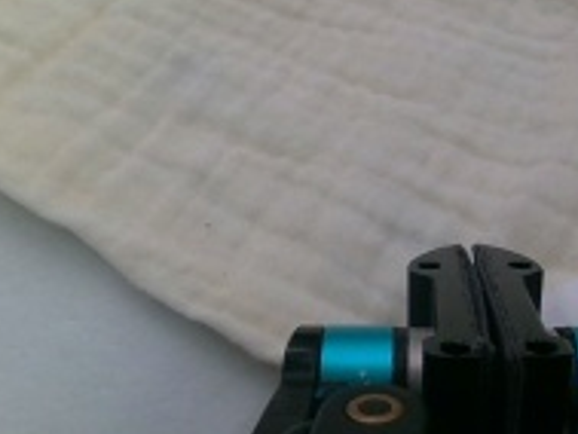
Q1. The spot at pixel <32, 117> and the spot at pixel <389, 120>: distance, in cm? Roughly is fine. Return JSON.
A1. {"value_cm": 7}

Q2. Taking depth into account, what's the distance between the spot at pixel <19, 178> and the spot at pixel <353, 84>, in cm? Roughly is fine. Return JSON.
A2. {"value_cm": 7}

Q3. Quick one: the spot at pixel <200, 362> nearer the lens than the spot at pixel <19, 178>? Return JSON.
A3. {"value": true}

